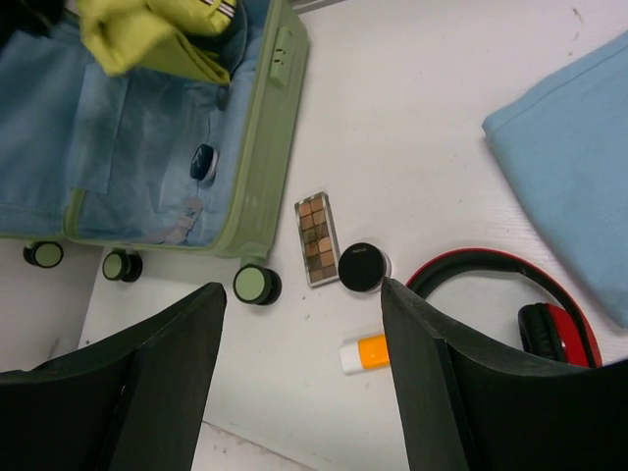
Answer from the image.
Is the claim 'the blue towel @ (556, 141) is not on the right side of the photo' correct? no
Suppose a half-photo thumbnail must include the part of the blue towel @ (556, 141). Which half, right or left, should it show? right
